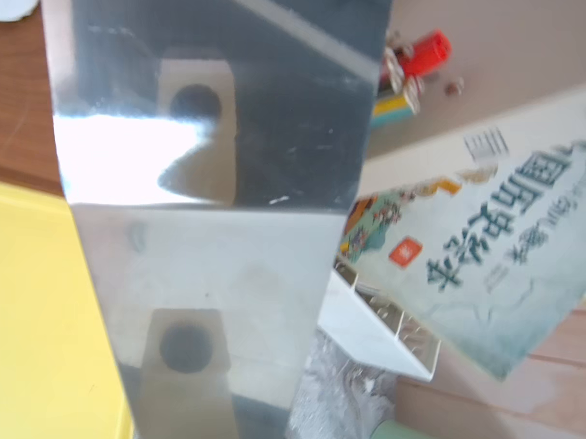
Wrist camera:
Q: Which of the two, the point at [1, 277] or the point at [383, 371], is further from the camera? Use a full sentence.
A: For the point at [1, 277] versus the point at [383, 371], the deeper object is the point at [383, 371].
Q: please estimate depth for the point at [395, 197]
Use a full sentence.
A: Measured from the camera, the point at [395, 197] is 12.3 inches away.
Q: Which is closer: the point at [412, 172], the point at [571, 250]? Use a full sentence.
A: Between the point at [412, 172] and the point at [571, 250], the one more in the foreground is the point at [412, 172].
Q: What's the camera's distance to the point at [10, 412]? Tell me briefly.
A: The depth of the point at [10, 412] is 6.8 inches.
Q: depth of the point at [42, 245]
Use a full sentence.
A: The camera sees the point at [42, 245] at a depth of 7.9 inches.
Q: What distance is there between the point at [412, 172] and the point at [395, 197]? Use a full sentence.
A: The segment joining the point at [412, 172] and the point at [395, 197] has a length of 3.7 inches.
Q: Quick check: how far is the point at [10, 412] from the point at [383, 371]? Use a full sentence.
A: The point at [383, 371] lies at a distance from the point at [10, 412] of about 17.2 inches.
